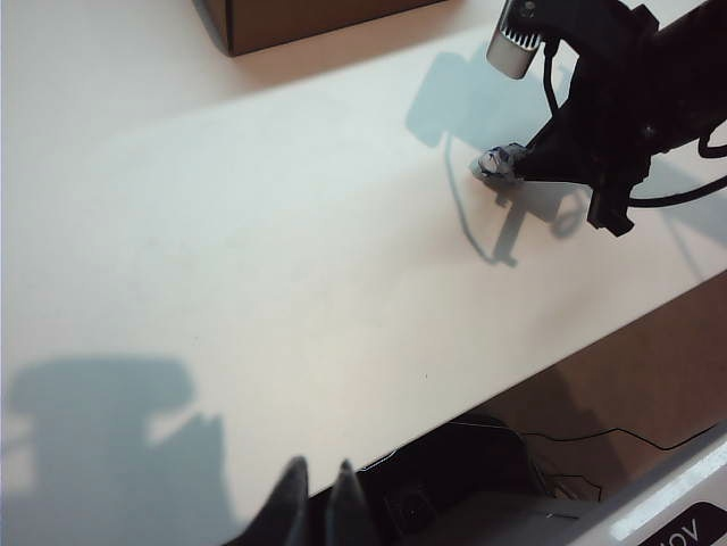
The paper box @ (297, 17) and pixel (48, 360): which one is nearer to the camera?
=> Pixel (48, 360) is closer to the camera.
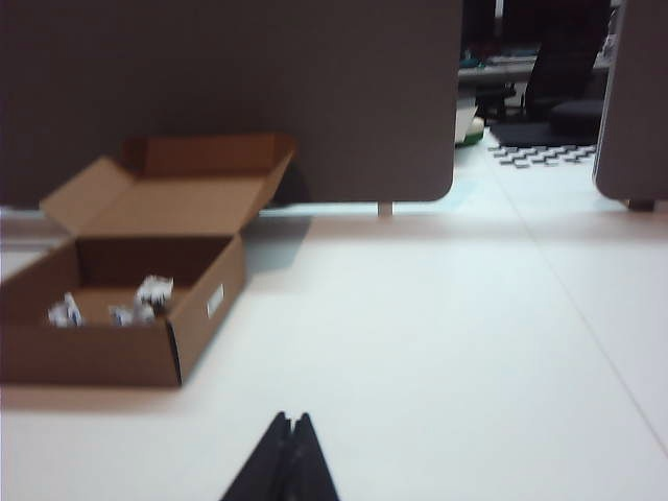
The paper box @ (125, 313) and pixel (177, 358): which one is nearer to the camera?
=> Pixel (177, 358) is closer to the camera.
